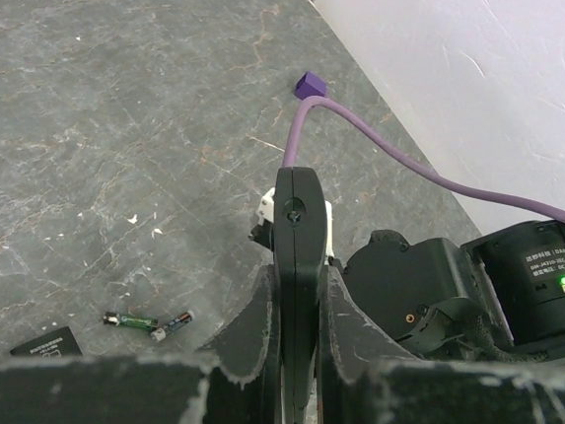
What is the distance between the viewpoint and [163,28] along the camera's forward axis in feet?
1.91

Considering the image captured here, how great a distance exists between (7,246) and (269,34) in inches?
21.35

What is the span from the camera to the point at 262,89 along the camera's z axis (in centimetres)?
63.9

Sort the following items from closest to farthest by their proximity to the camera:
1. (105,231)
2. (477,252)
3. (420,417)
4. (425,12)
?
(420,417) < (477,252) < (105,231) < (425,12)

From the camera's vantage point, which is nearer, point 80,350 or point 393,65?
point 80,350

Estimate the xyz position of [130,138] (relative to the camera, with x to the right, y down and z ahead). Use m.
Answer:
(-0.160, -0.078, 0.463)

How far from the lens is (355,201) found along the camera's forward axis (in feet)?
2.06

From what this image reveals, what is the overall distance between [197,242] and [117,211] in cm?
8.2

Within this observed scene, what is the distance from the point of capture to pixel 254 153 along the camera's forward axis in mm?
559

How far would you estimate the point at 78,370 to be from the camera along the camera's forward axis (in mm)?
35

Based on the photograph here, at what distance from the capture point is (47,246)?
362 mm

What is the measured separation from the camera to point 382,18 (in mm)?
846

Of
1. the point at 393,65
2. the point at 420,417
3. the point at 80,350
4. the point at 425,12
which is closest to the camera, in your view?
the point at 420,417

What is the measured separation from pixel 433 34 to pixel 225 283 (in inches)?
25.21

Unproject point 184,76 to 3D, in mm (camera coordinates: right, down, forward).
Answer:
(-125, -174, 560)

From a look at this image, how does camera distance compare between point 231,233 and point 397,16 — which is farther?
point 397,16

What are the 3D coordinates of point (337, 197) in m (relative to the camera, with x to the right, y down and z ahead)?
(0.080, -0.020, 0.608)

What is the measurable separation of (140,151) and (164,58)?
16.0 centimetres

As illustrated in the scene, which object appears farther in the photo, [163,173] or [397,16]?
[397,16]

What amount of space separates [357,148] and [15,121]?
476 mm

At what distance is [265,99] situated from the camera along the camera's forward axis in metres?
0.63

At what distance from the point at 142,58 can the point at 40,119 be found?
0.539 feet

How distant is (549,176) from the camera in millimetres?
727
